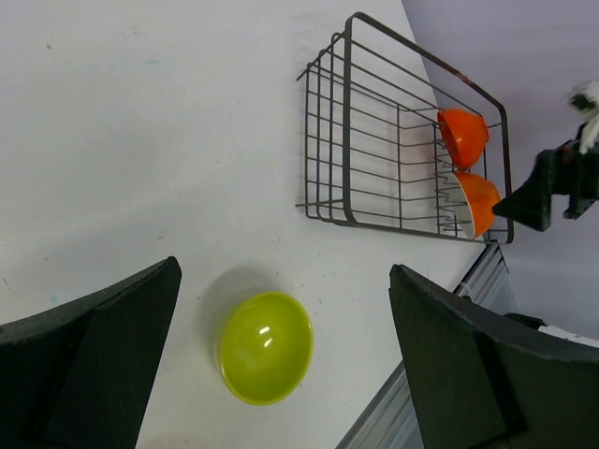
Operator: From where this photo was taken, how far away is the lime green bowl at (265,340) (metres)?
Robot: 0.409 m
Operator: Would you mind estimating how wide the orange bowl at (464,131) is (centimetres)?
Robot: 6.9 cm
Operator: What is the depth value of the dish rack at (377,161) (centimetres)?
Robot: 58.6 cm
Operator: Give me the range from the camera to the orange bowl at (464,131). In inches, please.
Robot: 22.7 in
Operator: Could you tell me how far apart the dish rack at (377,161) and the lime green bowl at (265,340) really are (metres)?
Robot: 0.335 m
